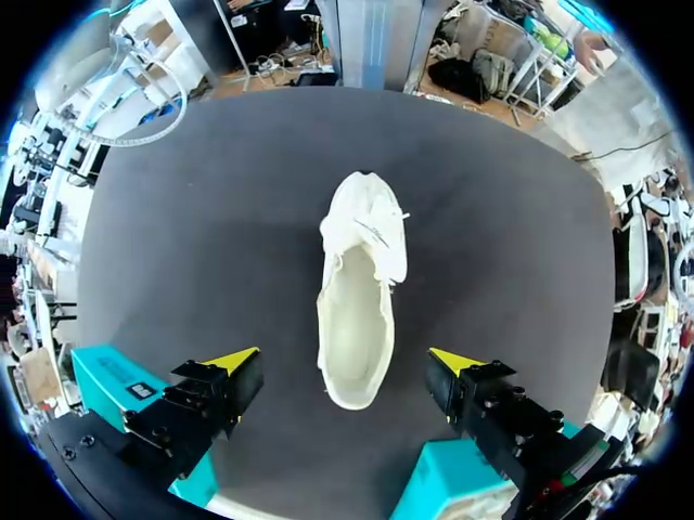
Query: From the viewpoint of this shot, is the spot at pixel 338,250 under 40 cm away? (yes/no)
Result: Yes.
Query: Between the spot at pixel 321,460 and the spot at pixel 512,115, how far is it, in centimetres? Round it. Answer in a sentence.
Result: It comes to 225 cm.
Query: How much more distant than the spot at pixel 253,319 is the spot at pixel 512,115, in centimetres? Round it. Tell me briefly.
Result: 84 cm farther.
Query: Straight-line distance, the spot at pixel 501,106 to the spot at pixel 338,250, in centimetres? Round it. Tell me briefly.
Result: Around 202 cm.
Query: What distance separates the spot at pixel 181,174 from the spot at pixel 253,319, in centimetres? Round it. Tell me briefly.
Result: 33 cm or so.
Query: For this image, is the spot at pixel 321,460 less than 20 cm away from the camera? (yes/no)
Result: No.
Query: Which one's further back, the spot at pixel 501,106 or the spot at pixel 181,174? Answer in a sentence.
Result: I think the spot at pixel 501,106.
